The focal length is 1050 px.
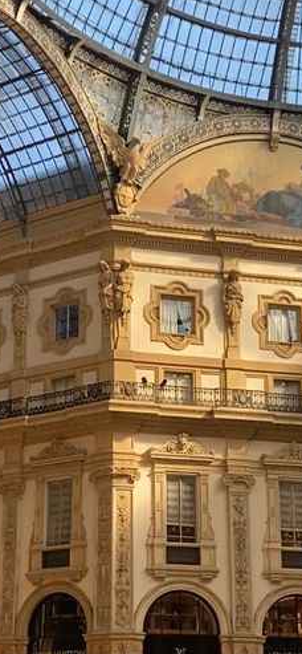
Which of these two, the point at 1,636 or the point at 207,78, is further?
the point at 207,78

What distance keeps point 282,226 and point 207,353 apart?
5789mm

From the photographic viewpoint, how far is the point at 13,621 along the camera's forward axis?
105 ft

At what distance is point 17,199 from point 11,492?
10.8 metres

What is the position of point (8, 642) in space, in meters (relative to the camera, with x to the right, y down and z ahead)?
(-4.36, 9.66, 31.76)

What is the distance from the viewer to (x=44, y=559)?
3236 centimetres

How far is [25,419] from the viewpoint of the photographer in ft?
110

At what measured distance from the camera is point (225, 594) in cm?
3144

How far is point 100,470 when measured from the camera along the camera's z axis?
32.2 meters

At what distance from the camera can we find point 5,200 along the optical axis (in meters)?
38.3

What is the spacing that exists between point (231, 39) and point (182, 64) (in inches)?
85.7

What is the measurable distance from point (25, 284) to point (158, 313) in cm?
503

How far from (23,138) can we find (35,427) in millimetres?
10511

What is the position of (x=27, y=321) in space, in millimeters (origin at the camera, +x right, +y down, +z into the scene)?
(-4240, -173, 36104)

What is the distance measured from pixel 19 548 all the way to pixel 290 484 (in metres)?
8.85

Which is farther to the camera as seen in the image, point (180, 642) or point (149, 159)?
point (149, 159)

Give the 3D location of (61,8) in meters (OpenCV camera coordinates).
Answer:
(-3.01, -10.64, 36.03)

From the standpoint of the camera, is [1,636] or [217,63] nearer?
[1,636]

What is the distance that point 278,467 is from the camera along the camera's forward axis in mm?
33364

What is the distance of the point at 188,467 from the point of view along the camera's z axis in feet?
108

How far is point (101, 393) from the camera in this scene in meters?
33.1
